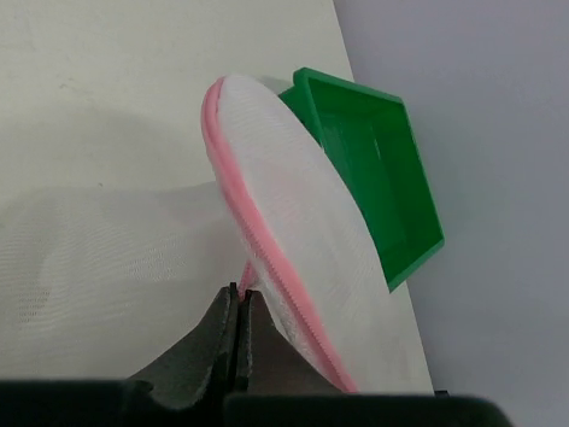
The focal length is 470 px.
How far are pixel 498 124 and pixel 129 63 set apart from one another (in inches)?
22.84

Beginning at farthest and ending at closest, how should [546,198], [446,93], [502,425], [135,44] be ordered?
[446,93] → [546,198] → [135,44] → [502,425]

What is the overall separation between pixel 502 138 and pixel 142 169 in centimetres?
59.0

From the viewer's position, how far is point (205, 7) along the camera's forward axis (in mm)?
469

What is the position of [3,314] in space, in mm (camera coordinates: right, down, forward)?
(-141, 50, 225)

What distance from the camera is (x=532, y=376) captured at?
716 millimetres

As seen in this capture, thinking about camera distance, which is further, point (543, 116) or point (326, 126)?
point (543, 116)

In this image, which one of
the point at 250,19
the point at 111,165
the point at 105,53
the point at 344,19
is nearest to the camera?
the point at 111,165

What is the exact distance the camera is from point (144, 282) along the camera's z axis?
0.29 m

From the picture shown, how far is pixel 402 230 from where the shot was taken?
30.59 inches

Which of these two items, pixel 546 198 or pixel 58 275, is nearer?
pixel 58 275

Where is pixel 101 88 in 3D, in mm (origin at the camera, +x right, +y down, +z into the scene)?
(-126, -86, 324)

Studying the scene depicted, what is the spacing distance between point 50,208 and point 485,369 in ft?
2.33

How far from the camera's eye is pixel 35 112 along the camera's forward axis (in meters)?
0.28

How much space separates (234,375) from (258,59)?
0.49m

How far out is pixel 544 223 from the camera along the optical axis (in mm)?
705

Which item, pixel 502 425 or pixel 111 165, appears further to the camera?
pixel 111 165

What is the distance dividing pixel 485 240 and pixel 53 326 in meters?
0.67

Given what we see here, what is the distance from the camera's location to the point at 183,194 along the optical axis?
36.1cm

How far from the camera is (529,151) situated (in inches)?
28.11

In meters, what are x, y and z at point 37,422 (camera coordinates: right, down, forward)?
(-0.017, 0.014, 0.030)

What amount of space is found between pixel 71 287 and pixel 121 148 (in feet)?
0.36

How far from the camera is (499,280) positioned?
0.74 metres
